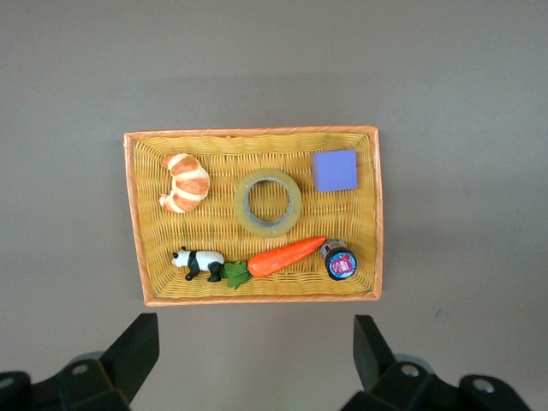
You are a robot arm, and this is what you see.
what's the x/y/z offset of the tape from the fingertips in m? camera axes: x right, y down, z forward (-0.017, -0.032, 0.384)
